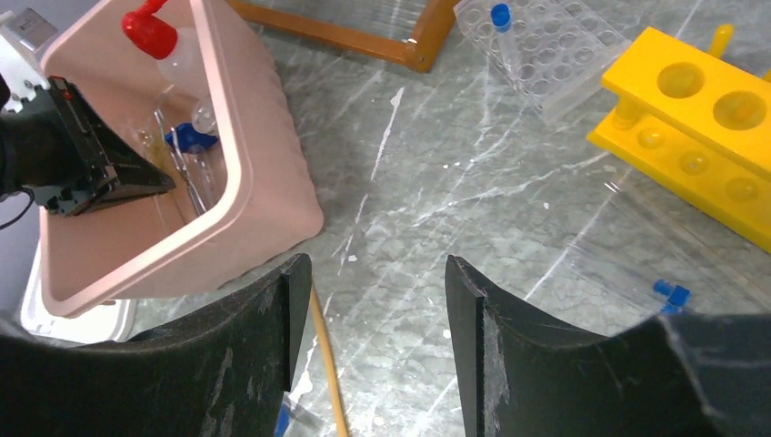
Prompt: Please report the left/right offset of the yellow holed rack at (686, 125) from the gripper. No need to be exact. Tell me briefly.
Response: Close to 0.16 metres right.

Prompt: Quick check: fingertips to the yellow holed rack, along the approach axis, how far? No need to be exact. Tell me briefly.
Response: Looks like 0.09 metres.

